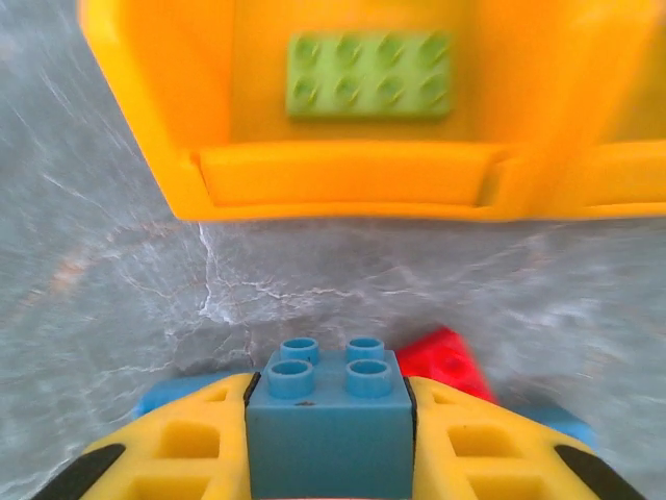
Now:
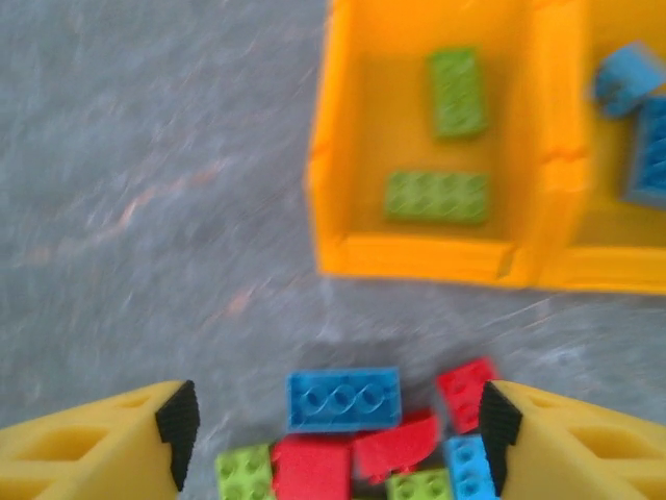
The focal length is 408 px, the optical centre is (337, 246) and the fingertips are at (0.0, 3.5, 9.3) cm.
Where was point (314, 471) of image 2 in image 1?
out of view
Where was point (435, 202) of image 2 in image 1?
[367, 86]
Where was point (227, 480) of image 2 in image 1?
out of view
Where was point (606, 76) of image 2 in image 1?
out of view
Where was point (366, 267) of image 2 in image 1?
[252, 203]
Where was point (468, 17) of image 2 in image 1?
out of view
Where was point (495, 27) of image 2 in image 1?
out of view
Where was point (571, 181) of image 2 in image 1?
[634, 2]
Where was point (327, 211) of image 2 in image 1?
[155, 107]
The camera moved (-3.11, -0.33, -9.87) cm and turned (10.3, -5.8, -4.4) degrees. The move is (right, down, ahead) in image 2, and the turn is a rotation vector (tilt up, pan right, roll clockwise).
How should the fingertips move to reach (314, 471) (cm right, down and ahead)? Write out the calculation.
In image 1: out of view, so can't triangulate
Depth by eye ≈ 21.7 cm
Right of the camera = (x - centre x) * depth / focal length = (314 - 337) * 21.7 / 408 = -1.2 cm
Down from the camera = (y - centre y) * depth / focal length = (471 - 246) * 21.7 / 408 = 12.0 cm
From the fingertips = (right, down, depth) - fingertips = (-1.2, 12.0, 21.7) - (0.0, 3.5, 9.3) = (-1.2, 8.5, 12.4) cm
Between the fingers? no
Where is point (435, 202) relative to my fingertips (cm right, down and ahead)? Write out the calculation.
In image 1: (367, 86)
Lens distortion: small
Without the rotation = (367, 86) rotated by (-10.3, 5.8, 4.4) degrees = (415, 168)
Parallax in y = 168 - 202 = -34 px
Pixels from centre = 168 - 246 = -78 px
Depth = (focal length * move down - pixels from centre * move ahead) / parallax = (408 * (-0.33) - (-78) * (-9.87)) / (-34) = (-134.64 - 769.86) / (-34) = -904.5 / (-34) = 26.6 cm
Right of the camera = (x - centre x) * depth / focal length = (435 - 337) * 26.6 / 408 = 6.4 cm
Down from the camera = (y - centre y) * depth / focal length = (202 - 246) * 26.6 / 408 = -2.9 cm
From the fingertips = (right, down, depth) - fingertips = (6.4, -2.9, 26.6) - (0.0, 3.5, 9.3) = (6.4, -6.4, 17.3) cm
Between the fingers? no
